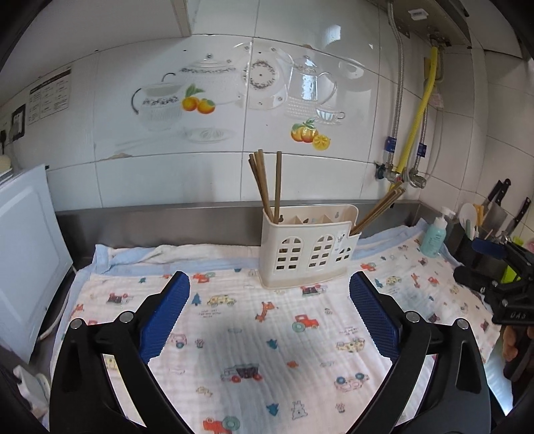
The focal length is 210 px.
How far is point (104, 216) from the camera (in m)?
0.346
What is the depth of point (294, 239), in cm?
33.0
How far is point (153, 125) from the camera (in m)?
0.324
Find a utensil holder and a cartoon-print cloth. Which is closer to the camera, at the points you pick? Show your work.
Utensil holder: pixel (310, 247), depth ≈ 34.6 cm
Cartoon-print cloth: pixel (249, 359), depth ≈ 23.8 cm
Depths: 23.8 < 34.6
Closer: cartoon-print cloth
